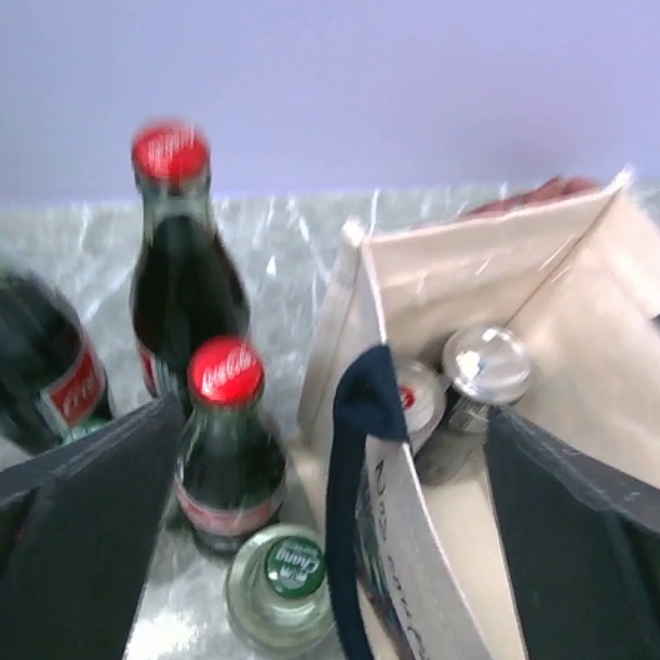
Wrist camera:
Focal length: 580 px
From the wrist camera's view, if the gripper slides left, is it moving away from or toward the Coke bottle @ (x=9, y=338)?
toward
Which way should the camera pan to bring the canvas bag @ (x=582, y=274) to the middle of the frame: right or left?
right
